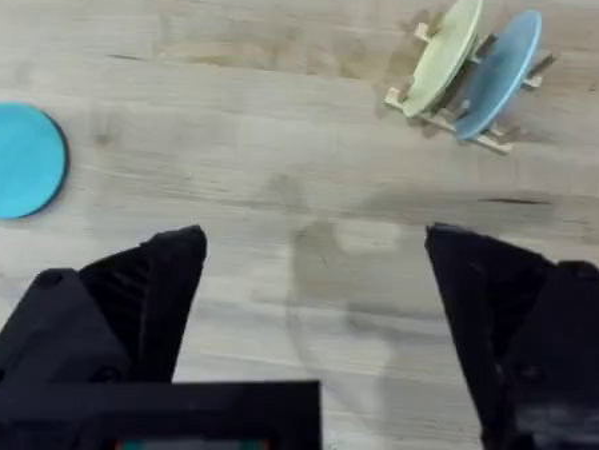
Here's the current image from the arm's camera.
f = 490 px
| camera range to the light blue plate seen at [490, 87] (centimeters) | 40.3 |
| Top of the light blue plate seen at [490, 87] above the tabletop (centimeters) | 11.3 |
